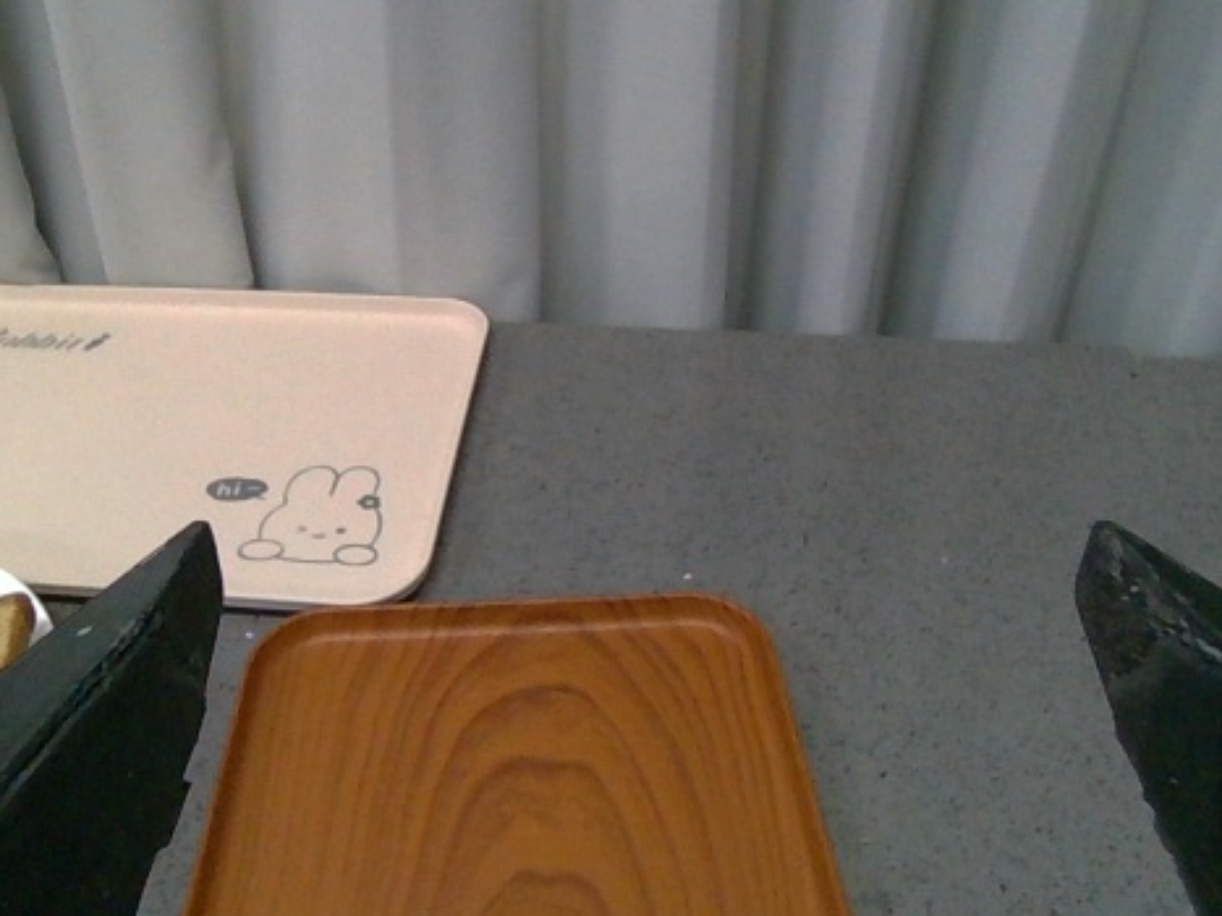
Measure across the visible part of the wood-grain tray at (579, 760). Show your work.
Physical size ≈ 22.0 cm
Edge pixels: (226, 761), (804, 761)
Apparent size = 804 − 226 = 578 px
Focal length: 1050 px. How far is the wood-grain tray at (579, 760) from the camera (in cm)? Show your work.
Distance from the camera = focal length × physical size / apparent size = 1050 × 22.0 / 578 = 40.0 cm
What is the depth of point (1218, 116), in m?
0.60
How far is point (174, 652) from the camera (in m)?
0.09
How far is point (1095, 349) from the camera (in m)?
0.66
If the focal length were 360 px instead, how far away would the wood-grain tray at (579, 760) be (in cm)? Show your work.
Distance from the camera = focal length × physical size / apparent size = 360 × 22.0 / 578 = 13.7 cm
